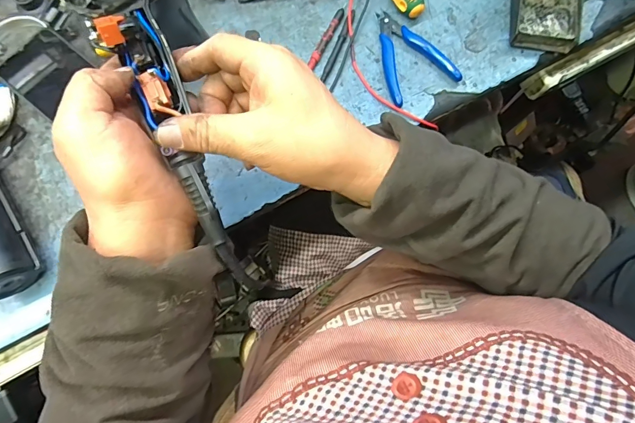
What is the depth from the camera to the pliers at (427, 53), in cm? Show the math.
Opposite edges: (377, 14), (462, 79)
Physical size across the line of sight ≈ 12.1 cm
Apparent size = √((462 - 377)² + (79 - 14)²) = 107 px
Focal length ≈ 390 px
Depth = focal length · physical size / apparent size = 390 · 12.1 / 107 = 44.1 cm
